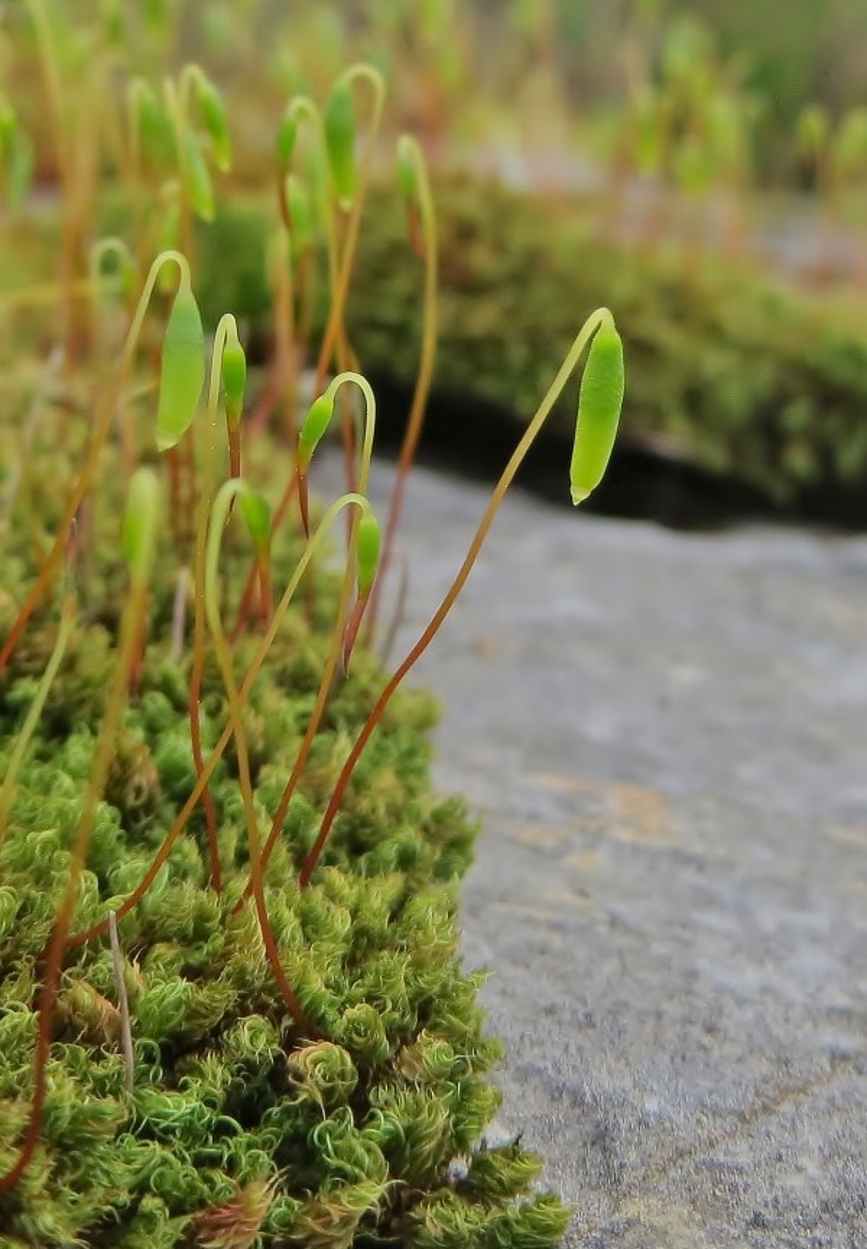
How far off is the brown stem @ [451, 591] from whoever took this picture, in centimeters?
Close to 3.3cm.
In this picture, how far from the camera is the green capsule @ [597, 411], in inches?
Close to 1.3in.
